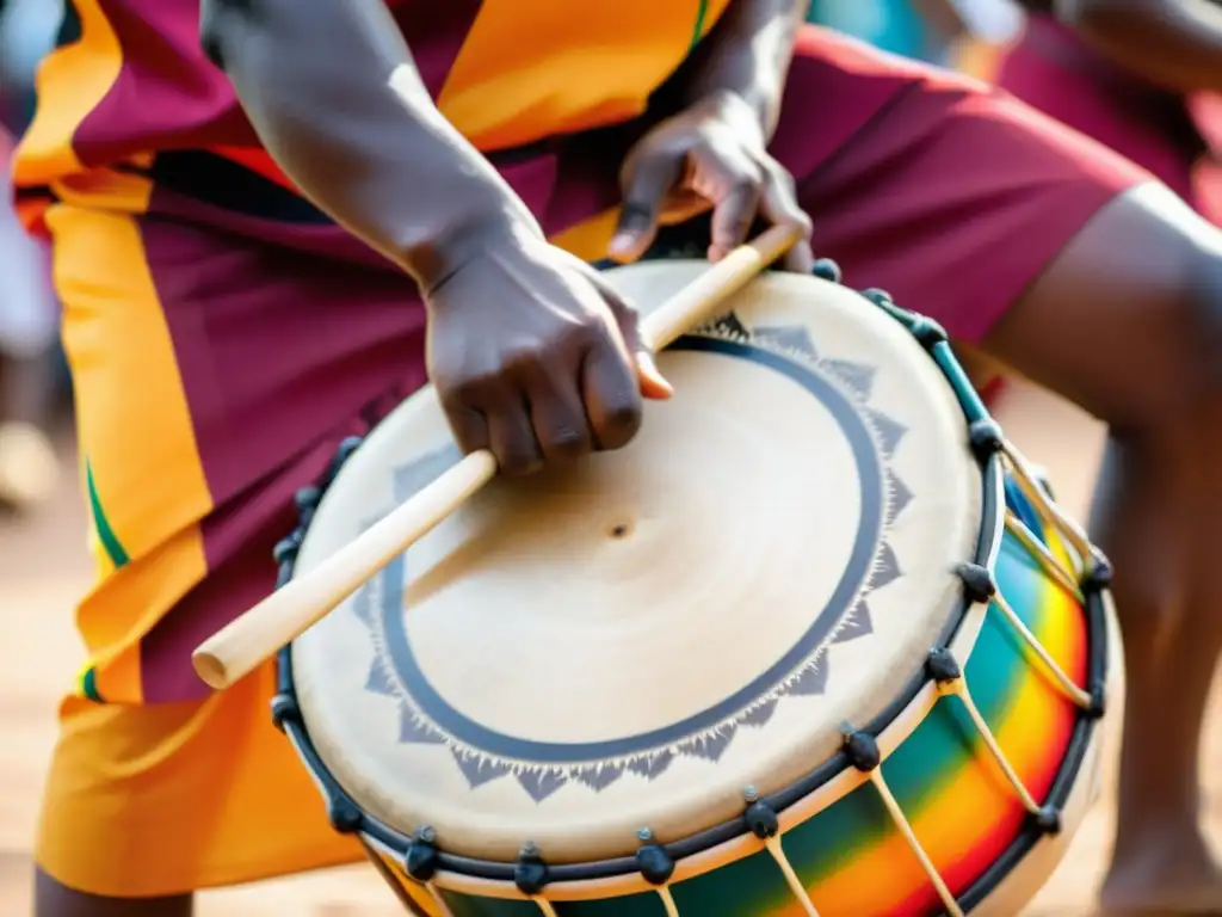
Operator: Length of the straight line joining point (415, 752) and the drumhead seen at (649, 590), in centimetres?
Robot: 13.6 cm
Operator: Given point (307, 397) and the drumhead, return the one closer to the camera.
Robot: the drumhead
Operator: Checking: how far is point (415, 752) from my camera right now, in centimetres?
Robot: 106.3 cm
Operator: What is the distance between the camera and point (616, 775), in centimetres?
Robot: 102.1 cm
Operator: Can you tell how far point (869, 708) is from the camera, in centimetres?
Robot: 101.5 cm
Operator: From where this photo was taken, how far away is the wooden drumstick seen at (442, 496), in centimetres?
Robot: 108.2 cm
